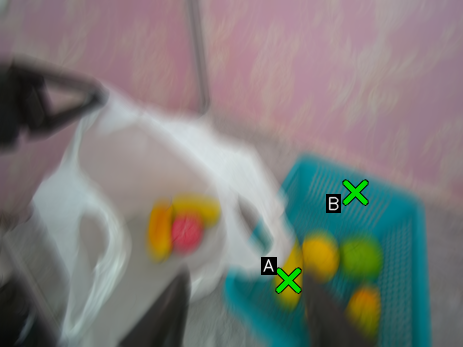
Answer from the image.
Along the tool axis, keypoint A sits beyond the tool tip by 0.16 metres.
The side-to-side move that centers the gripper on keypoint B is 0.26 metres right.
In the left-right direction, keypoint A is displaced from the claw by 0.08 metres right.
